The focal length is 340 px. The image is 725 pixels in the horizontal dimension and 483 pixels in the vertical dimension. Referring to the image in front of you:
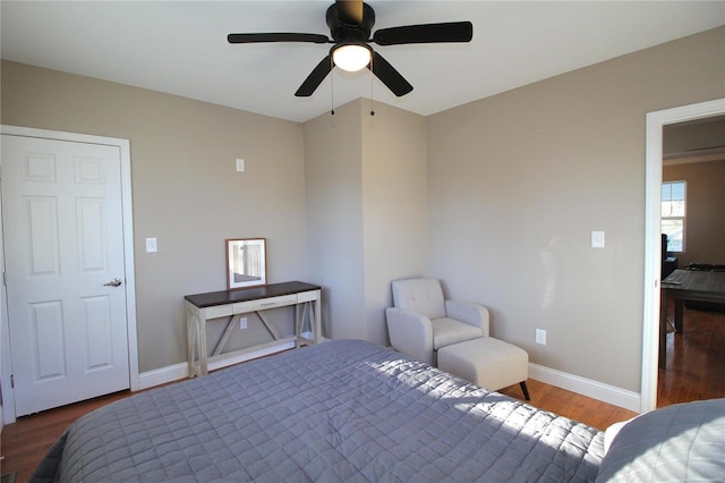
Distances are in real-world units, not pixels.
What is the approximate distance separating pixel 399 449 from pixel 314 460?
29 centimetres

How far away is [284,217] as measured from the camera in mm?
3812

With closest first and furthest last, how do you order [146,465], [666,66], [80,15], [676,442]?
[676,442], [146,465], [80,15], [666,66]

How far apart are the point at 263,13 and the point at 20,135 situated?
6.50ft

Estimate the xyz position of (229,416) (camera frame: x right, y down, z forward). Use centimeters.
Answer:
(-54, 70, 138)

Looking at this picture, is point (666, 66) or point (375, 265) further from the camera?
point (375, 265)

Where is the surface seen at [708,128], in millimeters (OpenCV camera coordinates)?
(3897, -1269, 3848)

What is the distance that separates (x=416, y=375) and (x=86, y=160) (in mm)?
2901

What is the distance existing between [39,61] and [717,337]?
7.04 m

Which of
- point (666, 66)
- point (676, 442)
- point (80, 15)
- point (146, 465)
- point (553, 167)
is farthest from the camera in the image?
point (553, 167)

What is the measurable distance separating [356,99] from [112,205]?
2277mm

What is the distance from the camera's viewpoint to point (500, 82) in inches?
114

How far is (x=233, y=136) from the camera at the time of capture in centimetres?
341

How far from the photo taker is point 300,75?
2705 millimetres

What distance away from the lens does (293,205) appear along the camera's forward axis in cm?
388

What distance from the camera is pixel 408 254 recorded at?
3.64 meters

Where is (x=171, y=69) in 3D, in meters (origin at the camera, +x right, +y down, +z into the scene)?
(-1.43, -1.29, 2.57)

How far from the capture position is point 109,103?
2750mm

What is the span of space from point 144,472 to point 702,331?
19.2 feet

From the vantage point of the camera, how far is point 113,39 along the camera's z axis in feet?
7.07

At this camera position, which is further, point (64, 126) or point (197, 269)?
point (197, 269)

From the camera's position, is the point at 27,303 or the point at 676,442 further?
the point at 27,303

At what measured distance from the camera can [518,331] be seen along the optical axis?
3.12 m
